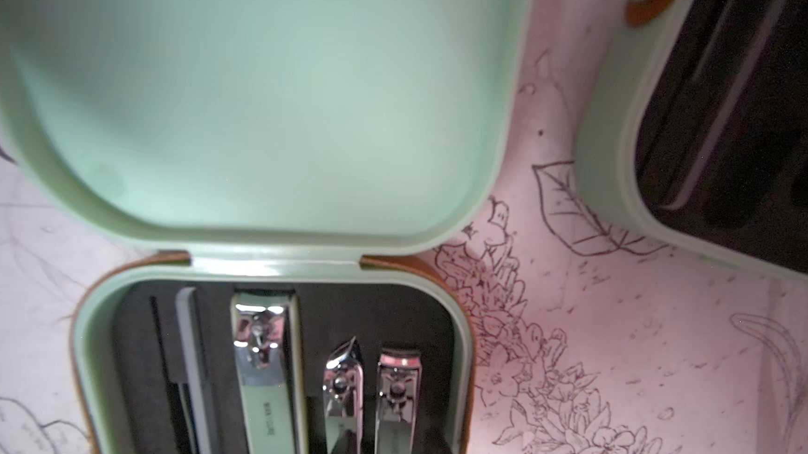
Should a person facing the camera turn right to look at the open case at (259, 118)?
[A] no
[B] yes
[B]
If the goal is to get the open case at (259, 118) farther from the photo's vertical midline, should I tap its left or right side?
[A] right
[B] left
[A]
